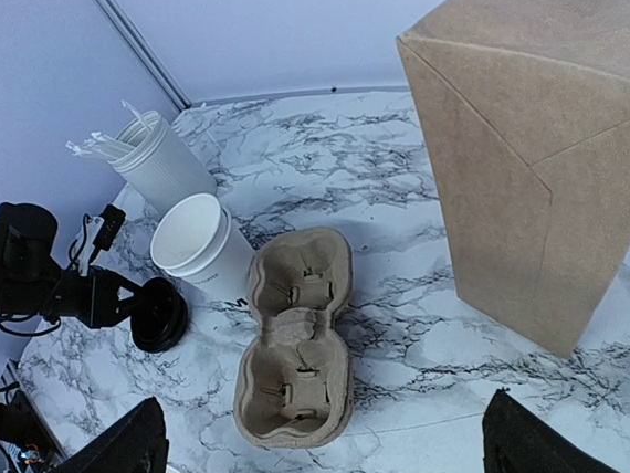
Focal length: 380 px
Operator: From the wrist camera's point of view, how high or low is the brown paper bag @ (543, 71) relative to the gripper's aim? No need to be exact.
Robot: up: 9 cm
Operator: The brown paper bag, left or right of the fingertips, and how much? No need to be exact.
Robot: right: 8 cm
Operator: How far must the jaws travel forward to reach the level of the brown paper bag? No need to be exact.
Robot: approximately 6 cm
